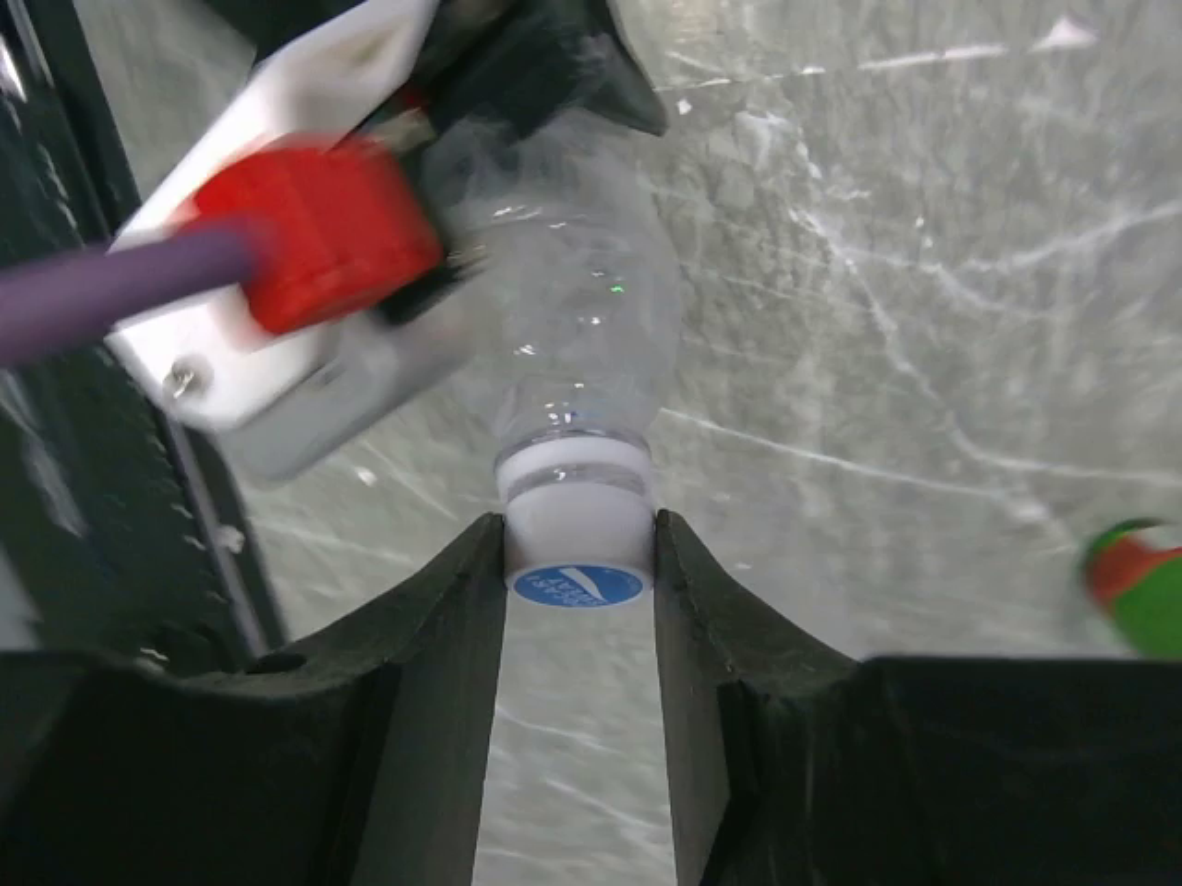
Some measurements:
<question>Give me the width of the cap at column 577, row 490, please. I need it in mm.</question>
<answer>Side to side, the width of the cap at column 577, row 490 is about 28 mm.</answer>
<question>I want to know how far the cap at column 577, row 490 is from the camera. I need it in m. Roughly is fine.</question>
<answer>The cap at column 577, row 490 has a depth from the camera of 0.14 m.</answer>
